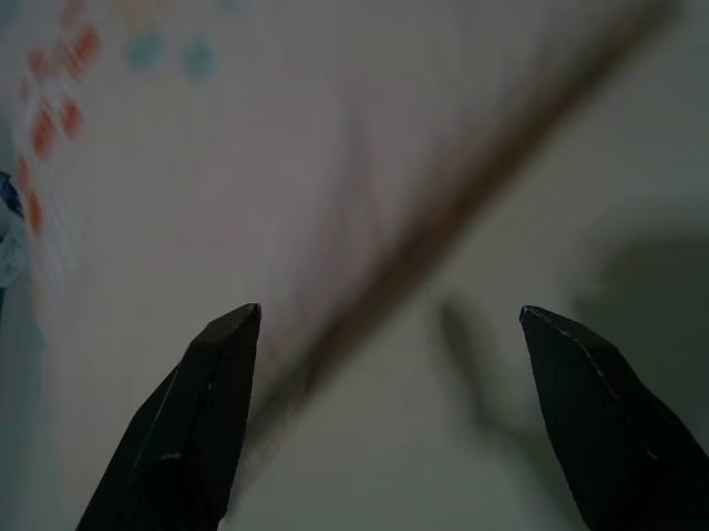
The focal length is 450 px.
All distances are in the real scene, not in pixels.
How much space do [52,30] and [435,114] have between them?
0.779 ft

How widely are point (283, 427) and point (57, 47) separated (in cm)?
24.4

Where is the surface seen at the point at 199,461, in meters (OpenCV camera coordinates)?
(-0.024, 0.031, 0.069)

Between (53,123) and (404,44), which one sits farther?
(53,123)

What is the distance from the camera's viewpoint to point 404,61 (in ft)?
0.530

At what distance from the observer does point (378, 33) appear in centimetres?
16.3

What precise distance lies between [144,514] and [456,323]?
16.6 cm

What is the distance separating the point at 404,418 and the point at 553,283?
0.296 ft

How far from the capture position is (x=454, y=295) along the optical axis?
213 mm

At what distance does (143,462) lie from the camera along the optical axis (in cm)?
6.3

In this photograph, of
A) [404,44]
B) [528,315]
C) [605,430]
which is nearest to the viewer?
[605,430]

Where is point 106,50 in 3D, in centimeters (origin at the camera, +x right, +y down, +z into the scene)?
(-12.4, -10.5, 22.3)

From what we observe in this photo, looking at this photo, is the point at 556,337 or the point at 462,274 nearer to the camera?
the point at 556,337

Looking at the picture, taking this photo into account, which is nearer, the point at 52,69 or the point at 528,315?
the point at 528,315

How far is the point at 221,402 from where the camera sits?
0.079m

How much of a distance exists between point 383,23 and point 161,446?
15.5 cm

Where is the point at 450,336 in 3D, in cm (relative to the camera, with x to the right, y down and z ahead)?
(4.4, 3.6, 20.8)

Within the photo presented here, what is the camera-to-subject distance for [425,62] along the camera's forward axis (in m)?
0.161

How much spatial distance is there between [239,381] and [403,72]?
0.123 metres

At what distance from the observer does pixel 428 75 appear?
16.0 centimetres

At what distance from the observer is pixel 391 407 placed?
0.697 ft

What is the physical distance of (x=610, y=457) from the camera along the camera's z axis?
0.238ft

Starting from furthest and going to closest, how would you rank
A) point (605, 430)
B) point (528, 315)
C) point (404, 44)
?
point (404, 44) > point (528, 315) > point (605, 430)
